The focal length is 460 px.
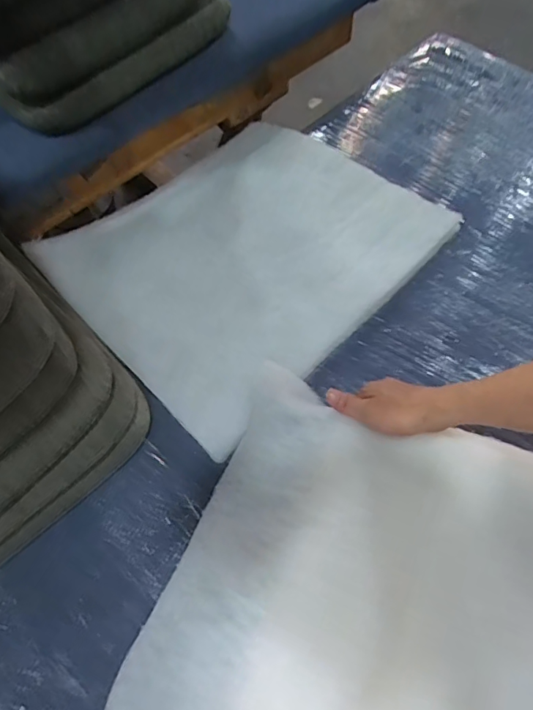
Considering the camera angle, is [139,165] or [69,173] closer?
[69,173]

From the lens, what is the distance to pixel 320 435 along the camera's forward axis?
55.8 centimetres

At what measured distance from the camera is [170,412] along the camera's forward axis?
651mm

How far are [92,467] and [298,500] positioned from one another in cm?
25.7

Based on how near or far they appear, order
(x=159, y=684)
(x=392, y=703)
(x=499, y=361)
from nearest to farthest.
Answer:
(x=392, y=703) < (x=159, y=684) < (x=499, y=361)

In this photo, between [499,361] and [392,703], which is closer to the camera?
[392,703]

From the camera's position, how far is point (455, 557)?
0.493 meters

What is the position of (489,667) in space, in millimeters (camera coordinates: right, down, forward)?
(216, 302, 449)

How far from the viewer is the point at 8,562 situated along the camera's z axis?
1.881 ft

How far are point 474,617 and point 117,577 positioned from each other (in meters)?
0.405

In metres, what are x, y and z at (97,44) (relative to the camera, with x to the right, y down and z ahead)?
(-0.258, -0.474, 0.708)

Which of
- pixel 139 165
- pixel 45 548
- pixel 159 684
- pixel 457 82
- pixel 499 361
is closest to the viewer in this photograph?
pixel 159 684

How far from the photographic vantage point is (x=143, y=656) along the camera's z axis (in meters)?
0.512

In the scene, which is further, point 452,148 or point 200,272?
point 452,148

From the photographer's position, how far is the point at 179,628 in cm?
51.1

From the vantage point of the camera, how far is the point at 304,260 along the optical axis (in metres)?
0.746

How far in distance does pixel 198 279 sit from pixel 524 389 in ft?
1.611

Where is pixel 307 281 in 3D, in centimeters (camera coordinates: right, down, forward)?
(6.5, -11.6, 72.9)

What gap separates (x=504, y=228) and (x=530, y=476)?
44.6 centimetres

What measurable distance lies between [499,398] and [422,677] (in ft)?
0.912

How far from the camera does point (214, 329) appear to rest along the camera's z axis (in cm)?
69.8

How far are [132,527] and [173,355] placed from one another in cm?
23.9

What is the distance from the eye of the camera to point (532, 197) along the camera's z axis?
0.815 meters
